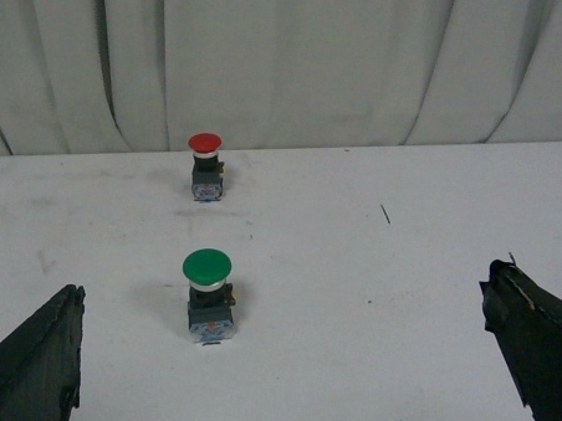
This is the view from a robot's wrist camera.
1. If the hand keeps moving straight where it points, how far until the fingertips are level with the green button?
21.7 centimeters
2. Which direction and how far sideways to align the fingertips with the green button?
2.3 centimeters left
